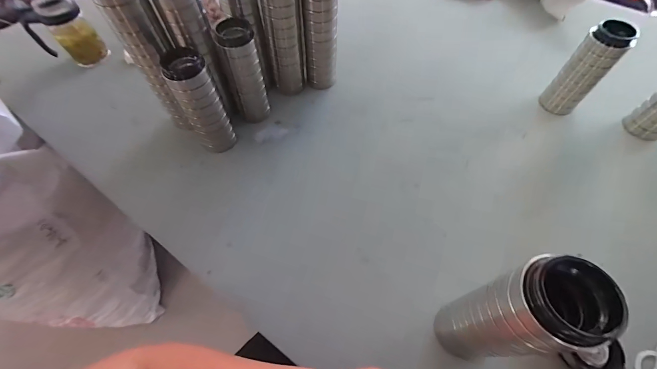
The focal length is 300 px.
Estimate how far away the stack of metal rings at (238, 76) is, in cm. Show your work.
Opposite edges: (228, 17), (261, 121)
Real size ~ 20.8 cm
Size in pixels = sqrt((261 - 228)**2 + (121 - 17)**2) = 109 px
Depth = focal length * real size / size in pixels = 300 * 20.8 / 109 = 57.2 cm
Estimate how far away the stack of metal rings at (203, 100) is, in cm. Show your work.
Opposite edges: (174, 48), (225, 151)
Real size ~ 20.2 cm
Size in pixels = sqrt((225 - 174)**2 + (151 - 48)**2) = 115 px
Depth = focal length * real size / size in pixels = 300 * 20.2 / 115 = 52.7 cm
